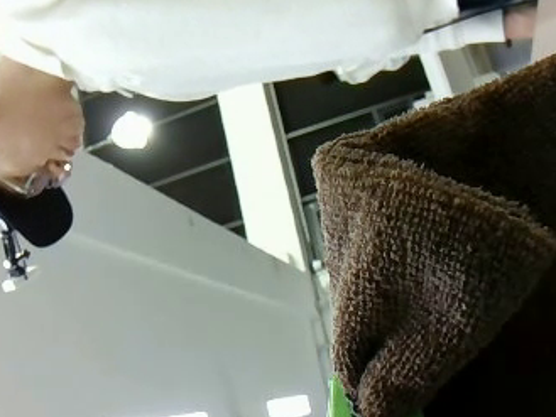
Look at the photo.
Given the point at <178, 21> and the point at <487, 237>, return the one closer to the camera. Answer: point at <487, 237>
Of the point at <208, 61> and the point at <141, 252>, is the latter farther from the camera? Return a boolean. Answer: true
Let me know the depth of the point at <132, 242>. Answer in meters. Answer: 3.41
Find the depth of the point at <127, 277>. Answer in meters. Answer: 3.24
